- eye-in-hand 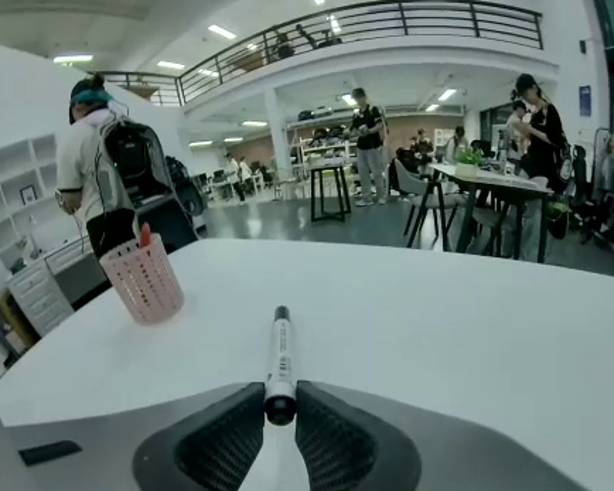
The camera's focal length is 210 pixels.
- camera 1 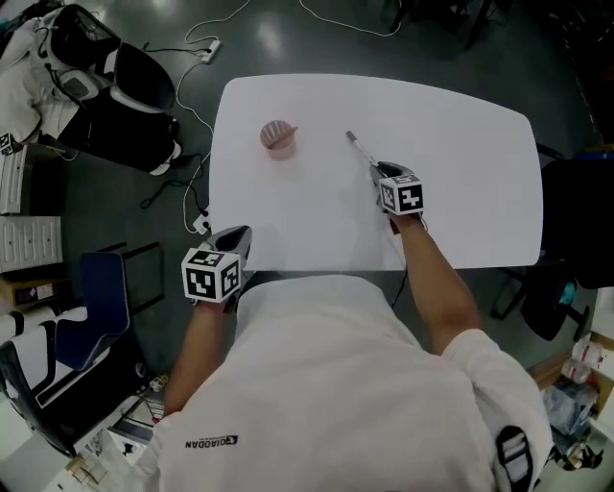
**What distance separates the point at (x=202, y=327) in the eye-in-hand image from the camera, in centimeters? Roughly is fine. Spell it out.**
twenty-four centimetres

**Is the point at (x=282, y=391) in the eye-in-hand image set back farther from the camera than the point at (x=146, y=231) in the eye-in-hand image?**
no

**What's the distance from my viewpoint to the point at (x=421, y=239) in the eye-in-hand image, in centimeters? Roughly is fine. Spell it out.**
two hundred twenty centimetres

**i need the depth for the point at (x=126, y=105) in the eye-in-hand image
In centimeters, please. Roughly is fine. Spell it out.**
two hundred eleven centimetres

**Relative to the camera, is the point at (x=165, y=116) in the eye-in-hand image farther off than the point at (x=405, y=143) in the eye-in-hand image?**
no

